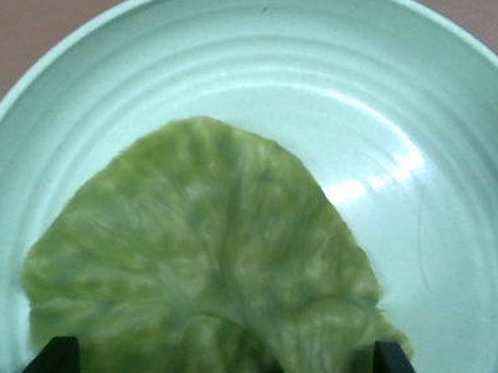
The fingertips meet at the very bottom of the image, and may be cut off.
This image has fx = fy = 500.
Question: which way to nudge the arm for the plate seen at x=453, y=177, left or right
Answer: I'd say right.

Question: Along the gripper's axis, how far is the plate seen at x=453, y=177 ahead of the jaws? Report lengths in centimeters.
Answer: 1.6 centimeters more.

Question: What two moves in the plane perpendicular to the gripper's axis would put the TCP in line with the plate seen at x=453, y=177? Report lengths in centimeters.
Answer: Move 7.9 centimeters right and 6.1 centimeters up.

